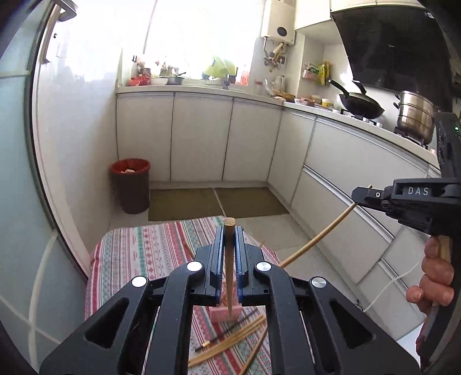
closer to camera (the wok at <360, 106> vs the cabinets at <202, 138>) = the wok
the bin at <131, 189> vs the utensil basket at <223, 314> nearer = the utensil basket
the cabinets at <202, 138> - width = 40.4 centimeters
